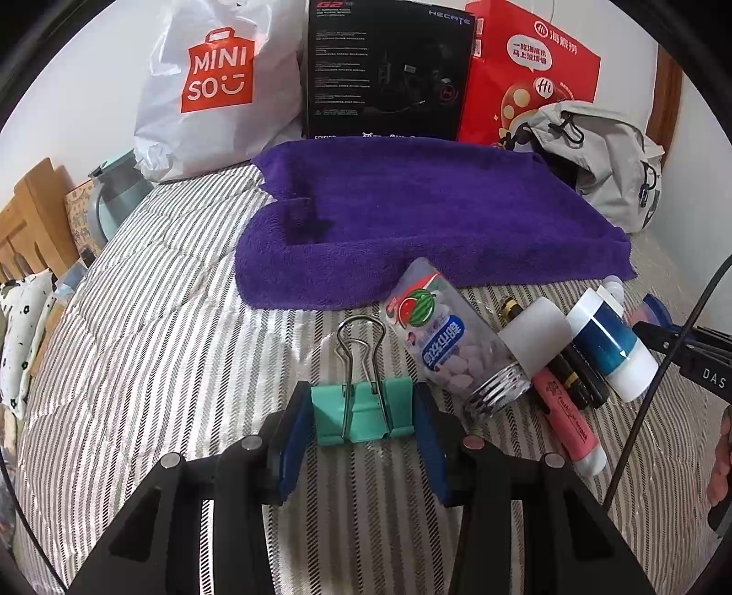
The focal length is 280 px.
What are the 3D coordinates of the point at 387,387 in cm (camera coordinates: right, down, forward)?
(1.0, 2.8, 11.1)

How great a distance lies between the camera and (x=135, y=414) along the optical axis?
0.109 meters

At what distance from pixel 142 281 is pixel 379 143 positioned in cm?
27.3

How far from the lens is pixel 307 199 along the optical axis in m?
0.171

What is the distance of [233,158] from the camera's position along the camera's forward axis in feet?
0.920

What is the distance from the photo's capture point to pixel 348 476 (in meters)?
0.103

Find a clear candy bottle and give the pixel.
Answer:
[449,339]

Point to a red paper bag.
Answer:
(531, 60)

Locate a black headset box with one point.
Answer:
(388, 69)

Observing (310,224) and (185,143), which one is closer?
(310,224)

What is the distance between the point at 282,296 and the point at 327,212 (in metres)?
0.100

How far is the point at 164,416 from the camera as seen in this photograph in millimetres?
112

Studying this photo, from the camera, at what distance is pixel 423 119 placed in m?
0.304

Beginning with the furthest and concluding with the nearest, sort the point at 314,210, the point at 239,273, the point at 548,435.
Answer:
1. the point at 314,210
2. the point at 239,273
3. the point at 548,435

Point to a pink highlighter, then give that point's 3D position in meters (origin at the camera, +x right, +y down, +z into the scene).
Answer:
[569, 421], at (0.103, 0.051, 0.104)

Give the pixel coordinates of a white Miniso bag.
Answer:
(209,87)

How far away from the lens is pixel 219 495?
0.051 m

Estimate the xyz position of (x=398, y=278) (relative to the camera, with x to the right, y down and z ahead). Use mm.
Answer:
(20, -21, 149)

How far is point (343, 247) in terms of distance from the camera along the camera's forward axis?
0.445 feet

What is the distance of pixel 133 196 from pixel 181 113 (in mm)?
165

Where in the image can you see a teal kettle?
[114,192]

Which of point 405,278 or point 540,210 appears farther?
point 540,210

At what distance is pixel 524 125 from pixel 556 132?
2.29 inches
